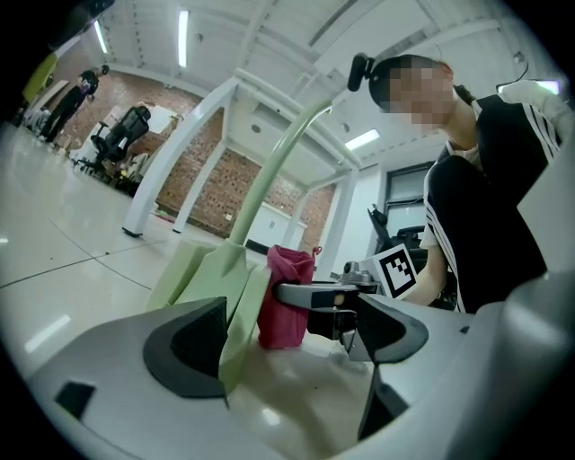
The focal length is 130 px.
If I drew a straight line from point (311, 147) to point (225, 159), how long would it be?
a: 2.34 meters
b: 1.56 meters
a
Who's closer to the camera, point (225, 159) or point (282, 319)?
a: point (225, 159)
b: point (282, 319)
b
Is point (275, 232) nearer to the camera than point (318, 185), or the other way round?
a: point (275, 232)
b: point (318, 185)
b
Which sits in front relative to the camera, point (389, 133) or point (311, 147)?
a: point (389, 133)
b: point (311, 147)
b
